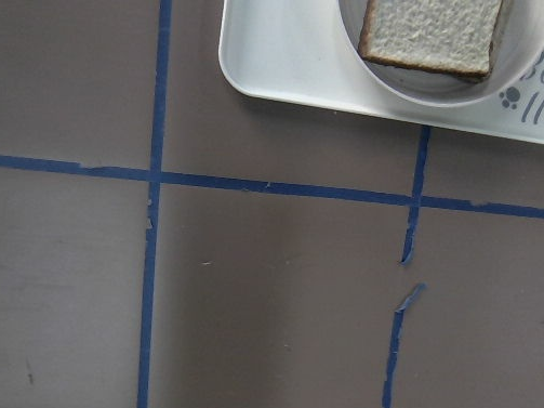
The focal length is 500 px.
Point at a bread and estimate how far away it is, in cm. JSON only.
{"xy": [433, 33], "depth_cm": 41.2}
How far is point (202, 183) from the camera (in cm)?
46.0
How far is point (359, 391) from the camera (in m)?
0.490
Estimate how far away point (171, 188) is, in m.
0.460
